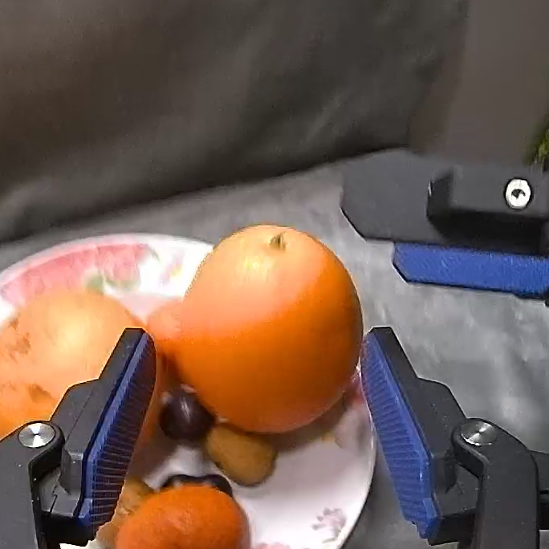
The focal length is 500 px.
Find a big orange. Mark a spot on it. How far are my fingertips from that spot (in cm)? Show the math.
Where the fingertips would meet: at (260, 341), depth ~ 13.1 cm
Big orange: at (270, 328), depth ~ 14.7 cm
Ahead = object depth - fingertip depth = 14.7 - 13.1 = 1.6 cm
Right of the fingertips ~ 0.3 cm
Down from the fingertips ~ 0.0 cm
Distance = sqrt(ahead**2 + right**2 + down**2) = sqrt(1.6**2 + 0.3**2 + 0.0**2) = 1.6 cm
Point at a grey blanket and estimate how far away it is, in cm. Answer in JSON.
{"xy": [29, 38], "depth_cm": 20.8}
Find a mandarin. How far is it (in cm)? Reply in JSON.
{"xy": [181, 544], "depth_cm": 11.1}
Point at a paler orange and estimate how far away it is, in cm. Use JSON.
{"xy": [46, 361], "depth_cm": 14.1}
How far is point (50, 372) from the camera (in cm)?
13.8
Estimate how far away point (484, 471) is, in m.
0.066
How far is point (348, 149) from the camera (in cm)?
38.3
